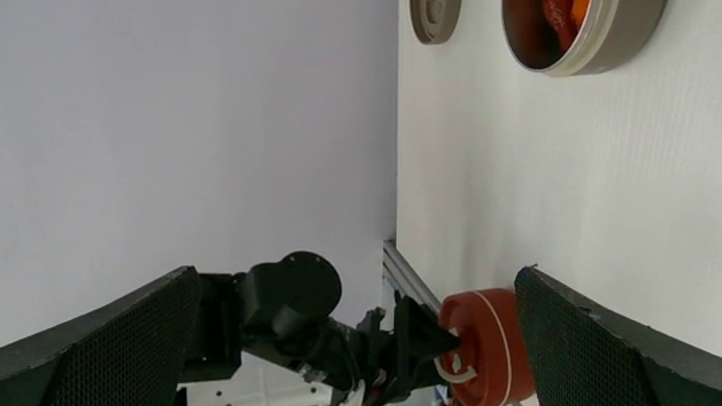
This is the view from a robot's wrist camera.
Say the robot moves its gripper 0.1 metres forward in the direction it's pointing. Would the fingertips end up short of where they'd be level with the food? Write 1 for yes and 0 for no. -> 1
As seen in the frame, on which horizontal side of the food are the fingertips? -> left
